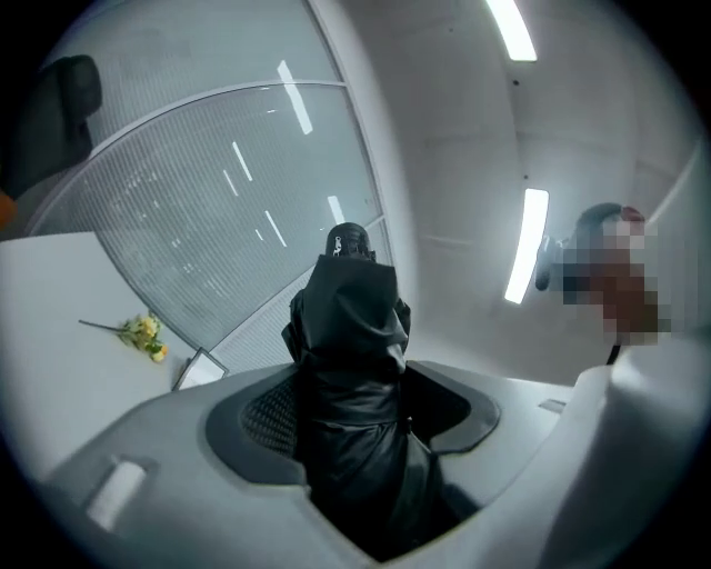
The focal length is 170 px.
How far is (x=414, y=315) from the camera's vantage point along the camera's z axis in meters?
2.795

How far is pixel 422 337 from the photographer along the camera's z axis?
2859 millimetres

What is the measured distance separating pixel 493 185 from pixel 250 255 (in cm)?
251.7

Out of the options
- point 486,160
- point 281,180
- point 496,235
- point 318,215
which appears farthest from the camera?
point 496,235

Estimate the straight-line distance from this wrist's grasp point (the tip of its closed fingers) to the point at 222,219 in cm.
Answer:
89.0

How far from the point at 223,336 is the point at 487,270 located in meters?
2.984

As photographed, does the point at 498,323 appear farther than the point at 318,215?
Yes

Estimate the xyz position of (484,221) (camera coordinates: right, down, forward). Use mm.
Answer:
(1647, -776, 1764)

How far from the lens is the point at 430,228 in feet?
7.264

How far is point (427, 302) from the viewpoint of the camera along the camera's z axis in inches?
124.96

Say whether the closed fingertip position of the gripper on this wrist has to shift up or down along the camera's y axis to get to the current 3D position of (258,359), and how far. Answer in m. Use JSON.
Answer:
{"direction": "down", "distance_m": 0.444}

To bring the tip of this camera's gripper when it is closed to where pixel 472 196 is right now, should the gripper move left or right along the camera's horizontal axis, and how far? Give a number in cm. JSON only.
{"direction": "right", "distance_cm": 143.9}

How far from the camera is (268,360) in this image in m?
0.989

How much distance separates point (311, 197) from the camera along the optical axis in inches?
37.11

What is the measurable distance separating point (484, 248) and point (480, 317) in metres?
1.366

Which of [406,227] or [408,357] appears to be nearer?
[406,227]

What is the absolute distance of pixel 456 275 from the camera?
244.5cm

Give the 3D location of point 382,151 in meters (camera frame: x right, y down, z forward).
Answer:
(0.245, -1.193, 1.293)

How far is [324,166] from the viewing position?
0.943m

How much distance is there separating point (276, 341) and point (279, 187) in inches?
36.89

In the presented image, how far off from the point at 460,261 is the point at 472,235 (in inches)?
17.75

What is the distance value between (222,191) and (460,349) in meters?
3.386

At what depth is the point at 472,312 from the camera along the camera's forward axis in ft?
8.742

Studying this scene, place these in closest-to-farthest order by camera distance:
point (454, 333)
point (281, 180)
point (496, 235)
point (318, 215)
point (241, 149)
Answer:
point (241, 149), point (281, 180), point (318, 215), point (496, 235), point (454, 333)

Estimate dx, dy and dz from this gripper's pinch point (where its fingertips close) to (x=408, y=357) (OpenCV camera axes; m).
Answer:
(0.865, 1.199, 2.483)

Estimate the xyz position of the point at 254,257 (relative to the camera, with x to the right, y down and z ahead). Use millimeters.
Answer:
(-528, -132, 797)

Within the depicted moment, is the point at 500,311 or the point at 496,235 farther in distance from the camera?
the point at 500,311
